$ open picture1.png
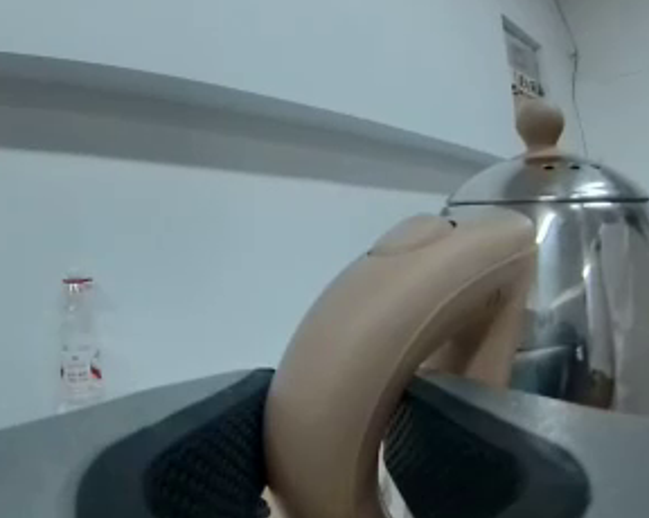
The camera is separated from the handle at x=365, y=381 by 8.0 centimeters.
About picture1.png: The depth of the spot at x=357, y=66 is 81.8 centimeters.
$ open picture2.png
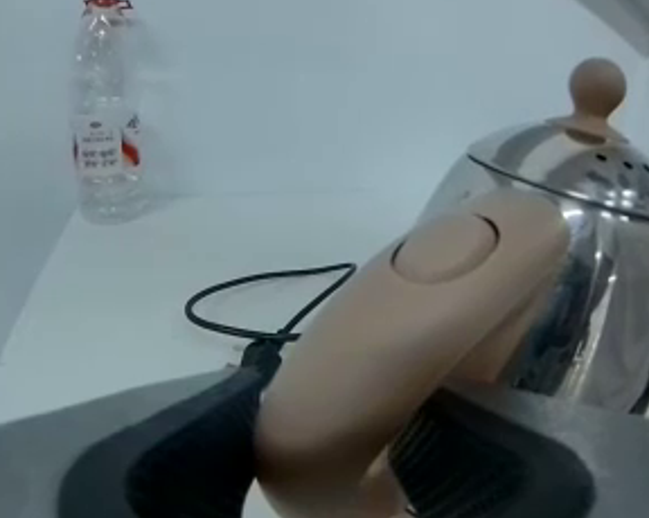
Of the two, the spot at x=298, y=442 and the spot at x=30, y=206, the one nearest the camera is the spot at x=298, y=442.
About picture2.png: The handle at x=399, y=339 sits 7.6 centimeters from the camera.
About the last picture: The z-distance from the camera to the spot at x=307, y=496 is 8.4 centimeters.
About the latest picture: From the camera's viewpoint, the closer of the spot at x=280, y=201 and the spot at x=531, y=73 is the spot at x=280, y=201.
